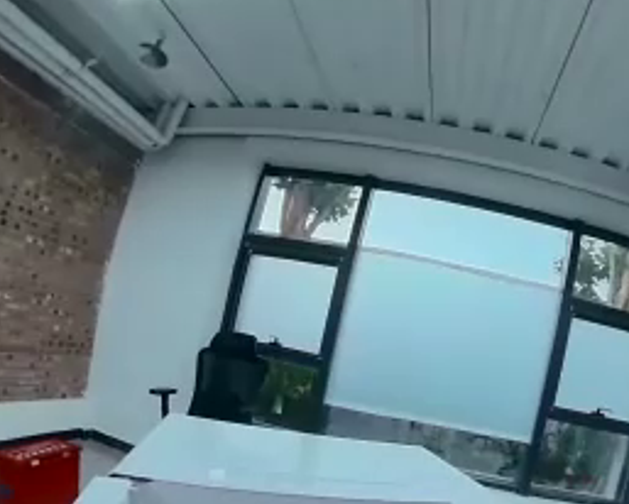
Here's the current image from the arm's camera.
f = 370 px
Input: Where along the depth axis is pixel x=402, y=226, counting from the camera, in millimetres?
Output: 2826 millimetres
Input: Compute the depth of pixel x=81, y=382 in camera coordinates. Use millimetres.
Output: 2918 millimetres
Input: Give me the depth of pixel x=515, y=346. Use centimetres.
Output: 229.5 centimetres
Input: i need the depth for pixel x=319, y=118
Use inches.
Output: 114.2 inches
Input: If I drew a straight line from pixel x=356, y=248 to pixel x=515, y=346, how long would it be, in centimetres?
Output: 137.9 centimetres
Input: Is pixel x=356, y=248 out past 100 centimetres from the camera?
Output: yes
